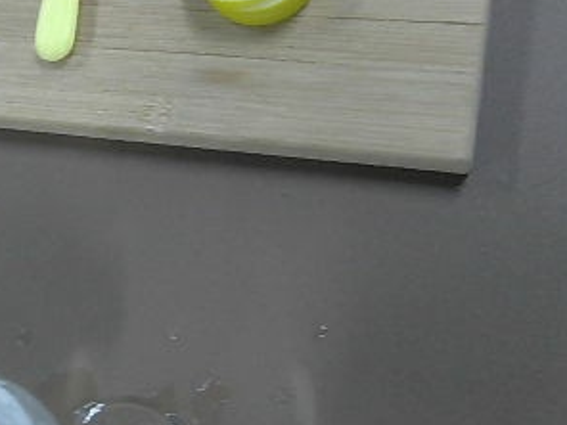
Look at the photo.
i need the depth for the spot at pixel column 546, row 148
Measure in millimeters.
About 388 millimeters

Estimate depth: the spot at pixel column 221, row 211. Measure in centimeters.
About 41.5 centimeters

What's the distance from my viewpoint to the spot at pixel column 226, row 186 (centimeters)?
About 41.8 centimeters

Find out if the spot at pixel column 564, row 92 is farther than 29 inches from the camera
Nope

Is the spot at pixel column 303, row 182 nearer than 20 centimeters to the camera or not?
Nope

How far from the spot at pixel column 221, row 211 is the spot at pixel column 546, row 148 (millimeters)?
About 147 millimeters

